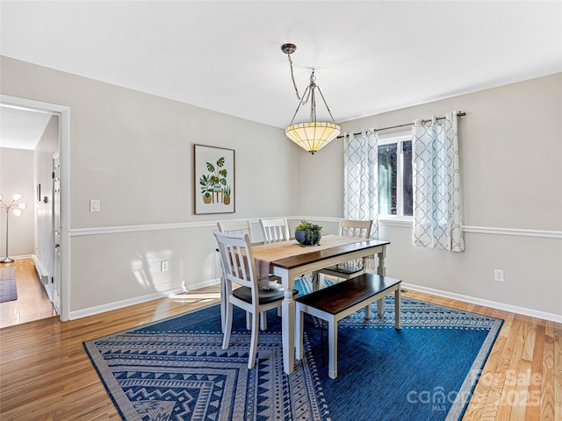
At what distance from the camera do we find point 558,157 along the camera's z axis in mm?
2844

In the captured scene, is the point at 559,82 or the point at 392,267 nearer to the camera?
the point at 559,82

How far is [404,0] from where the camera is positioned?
6.05ft

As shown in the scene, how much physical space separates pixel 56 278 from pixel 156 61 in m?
2.67

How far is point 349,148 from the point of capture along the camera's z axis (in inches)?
175

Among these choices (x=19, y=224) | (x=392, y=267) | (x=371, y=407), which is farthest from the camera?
(x=19, y=224)

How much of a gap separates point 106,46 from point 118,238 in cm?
191

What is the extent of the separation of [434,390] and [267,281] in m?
1.30

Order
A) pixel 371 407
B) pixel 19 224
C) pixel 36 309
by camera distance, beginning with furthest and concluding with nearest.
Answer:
pixel 19 224 → pixel 36 309 → pixel 371 407

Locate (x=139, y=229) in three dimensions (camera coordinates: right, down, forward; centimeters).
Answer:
(-167, 22, 338)

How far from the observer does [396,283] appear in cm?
264

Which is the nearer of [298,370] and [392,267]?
[298,370]

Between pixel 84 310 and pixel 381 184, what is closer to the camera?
pixel 84 310

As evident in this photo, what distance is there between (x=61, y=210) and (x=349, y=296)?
9.48 feet

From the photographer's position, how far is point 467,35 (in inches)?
88.0

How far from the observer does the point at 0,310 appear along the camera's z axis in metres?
3.19

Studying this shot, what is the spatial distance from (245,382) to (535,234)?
3194mm

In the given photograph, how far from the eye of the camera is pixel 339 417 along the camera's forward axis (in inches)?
64.3

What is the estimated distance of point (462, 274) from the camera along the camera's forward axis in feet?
11.4

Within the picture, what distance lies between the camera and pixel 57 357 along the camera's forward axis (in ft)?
7.35

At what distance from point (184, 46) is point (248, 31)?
0.59 meters

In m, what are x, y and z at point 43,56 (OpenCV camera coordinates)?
(-2.09, -1.36, 2.54)

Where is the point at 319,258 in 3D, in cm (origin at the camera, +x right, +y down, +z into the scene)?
(30, 38, 227)
